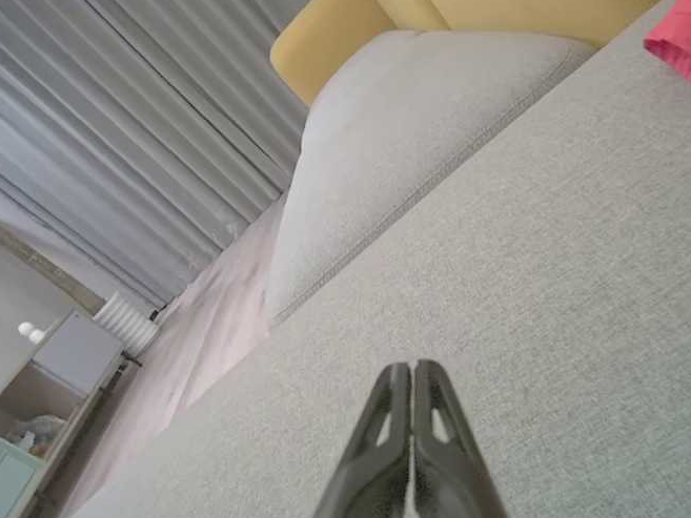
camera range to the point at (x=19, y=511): 2.06 meters
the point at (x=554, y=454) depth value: 0.17 meters
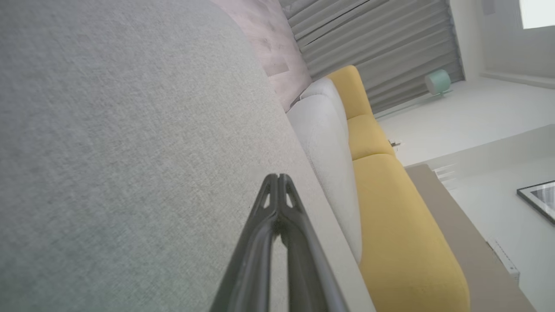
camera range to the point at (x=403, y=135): 2.39 meters
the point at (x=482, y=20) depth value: 2.52 meters
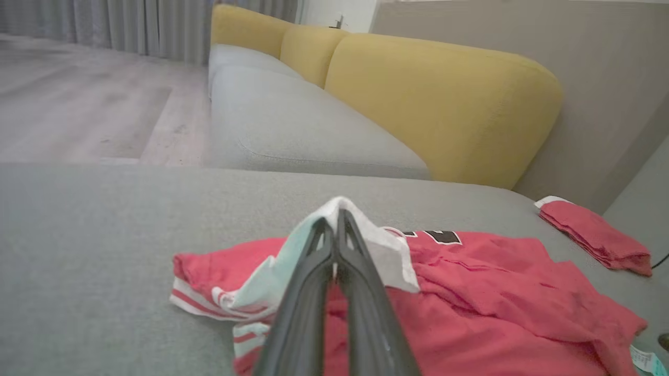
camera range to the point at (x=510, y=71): 0.62 meters
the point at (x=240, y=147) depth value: 0.53 meters
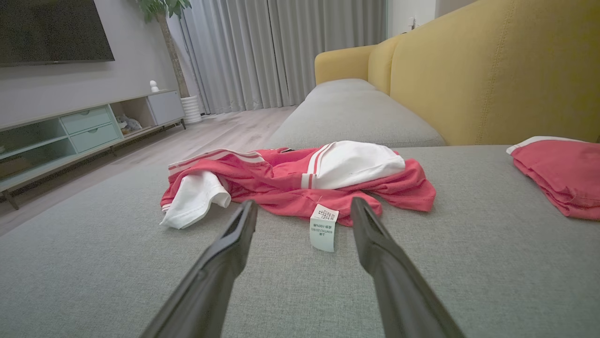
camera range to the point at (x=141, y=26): 2.71 meters
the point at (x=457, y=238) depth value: 0.22 meters
